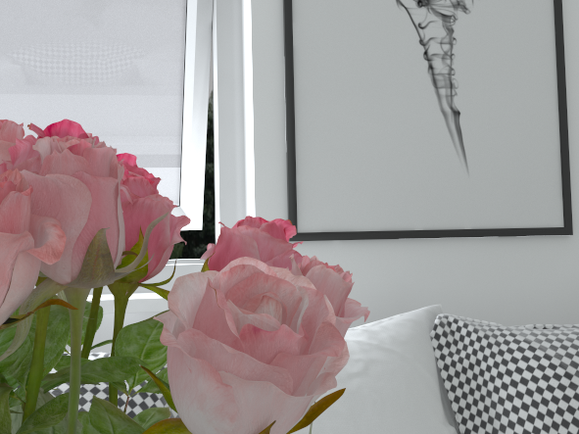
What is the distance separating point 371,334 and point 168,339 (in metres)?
1.46

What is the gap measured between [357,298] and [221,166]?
463 mm

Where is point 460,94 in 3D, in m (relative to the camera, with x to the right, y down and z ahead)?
(0.42, -0.30, 2.13)

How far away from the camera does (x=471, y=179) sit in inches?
83.9

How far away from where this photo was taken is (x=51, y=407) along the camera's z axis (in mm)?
381

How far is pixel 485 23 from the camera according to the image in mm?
2151

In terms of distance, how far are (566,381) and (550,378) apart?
29 millimetres

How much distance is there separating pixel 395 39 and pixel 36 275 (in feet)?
6.13

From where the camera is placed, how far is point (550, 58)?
7.17 ft

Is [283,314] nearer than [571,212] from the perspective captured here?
Yes

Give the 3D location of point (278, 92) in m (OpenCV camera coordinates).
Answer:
(-0.03, -0.29, 2.04)

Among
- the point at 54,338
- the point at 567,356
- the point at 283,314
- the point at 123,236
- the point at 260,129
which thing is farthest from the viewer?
the point at 260,129

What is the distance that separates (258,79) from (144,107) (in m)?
0.45

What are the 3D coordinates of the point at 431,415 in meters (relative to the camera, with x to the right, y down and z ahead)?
(0.25, 0.36, 1.59)

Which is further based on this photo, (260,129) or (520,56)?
(520,56)

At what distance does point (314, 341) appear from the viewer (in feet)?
0.88

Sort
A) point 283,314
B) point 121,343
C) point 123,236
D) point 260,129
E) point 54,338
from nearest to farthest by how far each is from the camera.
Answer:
point 283,314 → point 123,236 → point 54,338 → point 121,343 → point 260,129

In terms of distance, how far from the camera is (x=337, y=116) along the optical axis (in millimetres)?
2065

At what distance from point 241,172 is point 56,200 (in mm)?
1822

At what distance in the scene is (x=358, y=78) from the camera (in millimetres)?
2078

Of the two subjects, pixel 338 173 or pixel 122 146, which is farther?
pixel 122 146

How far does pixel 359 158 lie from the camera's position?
2.07 metres

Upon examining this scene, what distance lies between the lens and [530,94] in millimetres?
2170
